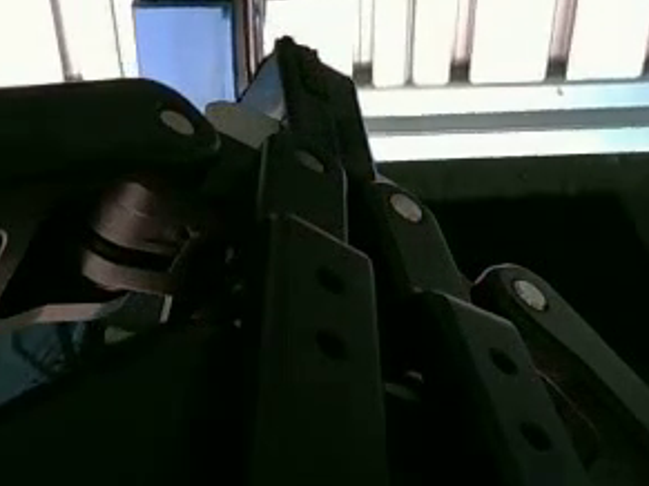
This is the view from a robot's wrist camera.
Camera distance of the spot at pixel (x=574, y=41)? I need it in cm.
36.0
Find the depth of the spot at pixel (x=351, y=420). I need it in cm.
8.0
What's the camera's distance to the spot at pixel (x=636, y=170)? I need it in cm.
140.1
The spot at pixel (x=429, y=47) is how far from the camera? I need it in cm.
35.8
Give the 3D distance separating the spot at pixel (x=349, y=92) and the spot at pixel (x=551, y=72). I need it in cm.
24.6
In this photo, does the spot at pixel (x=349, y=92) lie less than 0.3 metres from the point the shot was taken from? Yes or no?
yes
